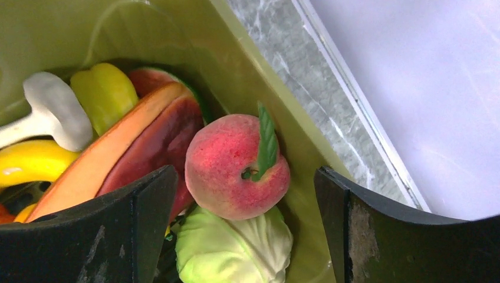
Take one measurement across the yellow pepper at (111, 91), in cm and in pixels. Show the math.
Physical size: about 4.0 cm
Edges: (82, 107), (130, 81)
Size in pixels = sqrt((130 - 82)^2 + (107 - 81)^2) = 55 px
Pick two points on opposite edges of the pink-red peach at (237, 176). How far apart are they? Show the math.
Physical size: about 6.7 cm
Edges: (205, 127), (262, 213)
Size in pixels = sqrt((262 - 205)^2 + (213 - 127)^2) = 103 px
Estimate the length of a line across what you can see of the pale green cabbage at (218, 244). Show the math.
Physical size: about 9.3 cm
Edges: (176, 244), (292, 244)
Size in pixels = 292 - 176 = 116 px
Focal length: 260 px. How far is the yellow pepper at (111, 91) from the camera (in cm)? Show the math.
Distance = focal length * physical size / size in pixels = 260 * 4.0 / 55 = 18.9 cm
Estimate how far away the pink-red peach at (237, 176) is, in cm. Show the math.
Distance = focal length * physical size / size in pixels = 260 * 6.7 / 103 = 16.9 cm
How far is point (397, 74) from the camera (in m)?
0.327
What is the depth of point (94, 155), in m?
0.167
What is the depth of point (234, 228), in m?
0.189
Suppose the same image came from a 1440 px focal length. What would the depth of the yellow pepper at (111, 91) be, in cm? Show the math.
Distance = focal length * physical size / size in pixels = 1440 * 4.0 / 55 = 104.7 cm
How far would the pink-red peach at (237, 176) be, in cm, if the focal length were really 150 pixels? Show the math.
Distance = focal length * physical size / size in pixels = 150 * 6.7 / 103 = 9.8 cm
